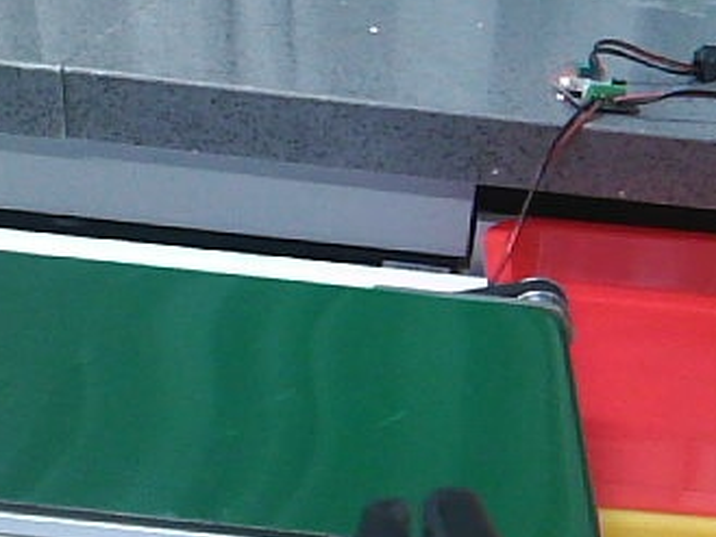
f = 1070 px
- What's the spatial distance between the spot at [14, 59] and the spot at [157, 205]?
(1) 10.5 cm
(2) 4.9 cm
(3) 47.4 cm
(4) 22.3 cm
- (1) 10.5 cm
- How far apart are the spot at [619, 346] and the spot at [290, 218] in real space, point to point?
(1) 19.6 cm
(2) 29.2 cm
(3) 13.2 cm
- (1) 19.6 cm
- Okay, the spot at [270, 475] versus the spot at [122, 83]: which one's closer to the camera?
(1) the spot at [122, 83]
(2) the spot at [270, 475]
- (2) the spot at [270, 475]
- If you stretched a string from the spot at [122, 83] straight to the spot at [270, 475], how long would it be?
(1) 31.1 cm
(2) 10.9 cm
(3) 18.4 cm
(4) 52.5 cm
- (1) 31.1 cm
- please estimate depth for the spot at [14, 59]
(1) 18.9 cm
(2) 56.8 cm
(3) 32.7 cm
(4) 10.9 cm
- (2) 56.8 cm
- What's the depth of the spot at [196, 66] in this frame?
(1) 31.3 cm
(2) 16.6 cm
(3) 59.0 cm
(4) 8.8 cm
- (3) 59.0 cm
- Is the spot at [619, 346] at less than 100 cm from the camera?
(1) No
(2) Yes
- (2) Yes
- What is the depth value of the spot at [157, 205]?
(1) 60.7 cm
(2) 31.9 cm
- (1) 60.7 cm
